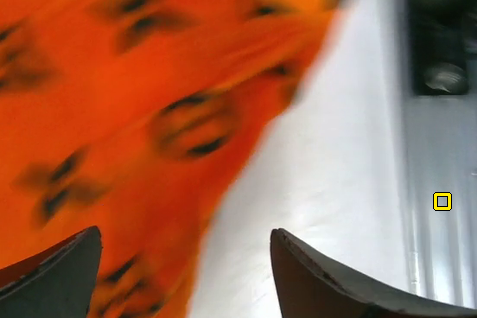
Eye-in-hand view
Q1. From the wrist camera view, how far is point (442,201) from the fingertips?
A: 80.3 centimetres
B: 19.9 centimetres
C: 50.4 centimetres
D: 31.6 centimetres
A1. D

